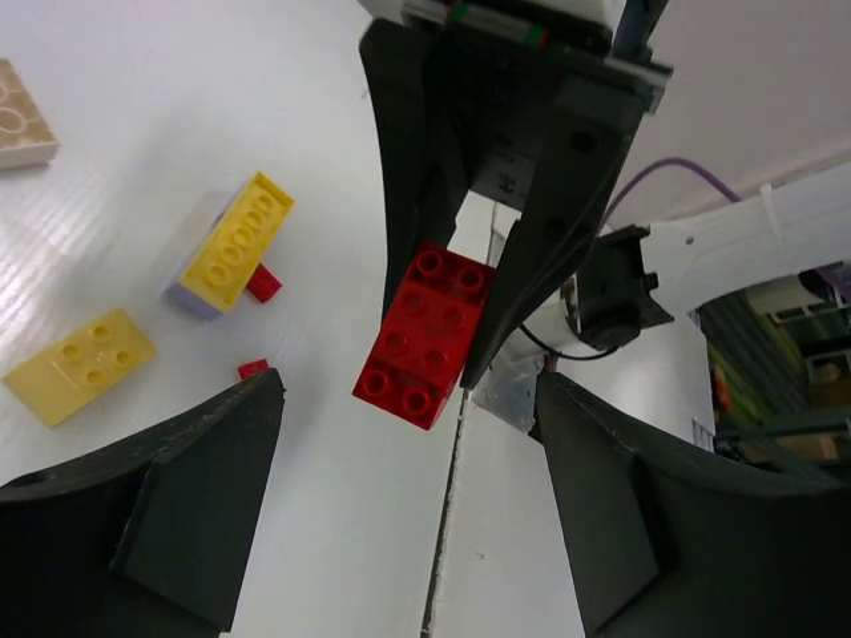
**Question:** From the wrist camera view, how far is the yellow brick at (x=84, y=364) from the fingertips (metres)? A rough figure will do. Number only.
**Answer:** 0.19

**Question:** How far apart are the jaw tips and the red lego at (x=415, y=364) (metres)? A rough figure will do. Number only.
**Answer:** 0.04

